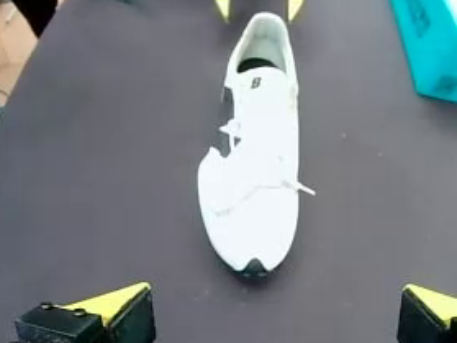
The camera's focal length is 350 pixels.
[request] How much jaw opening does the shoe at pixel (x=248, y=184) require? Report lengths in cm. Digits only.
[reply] 10.3
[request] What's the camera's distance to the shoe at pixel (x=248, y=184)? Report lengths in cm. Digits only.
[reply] 33.0
